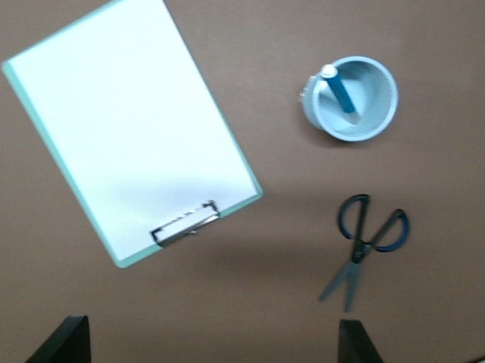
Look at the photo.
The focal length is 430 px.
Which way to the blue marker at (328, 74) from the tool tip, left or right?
right
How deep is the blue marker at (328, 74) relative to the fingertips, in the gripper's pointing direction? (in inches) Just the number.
11.2
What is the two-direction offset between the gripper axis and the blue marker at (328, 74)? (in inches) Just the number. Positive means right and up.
[3.9, 5.1]
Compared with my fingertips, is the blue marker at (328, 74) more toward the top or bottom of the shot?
top
